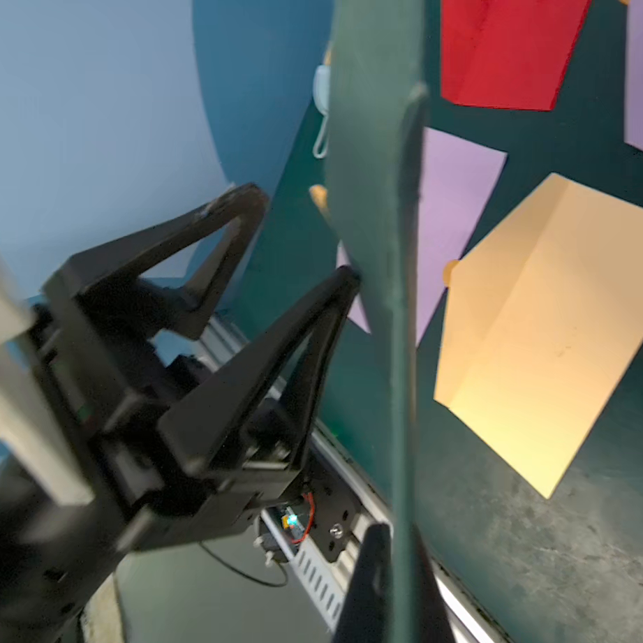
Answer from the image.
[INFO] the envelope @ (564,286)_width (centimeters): 16.7
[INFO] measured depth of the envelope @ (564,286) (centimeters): 39.3
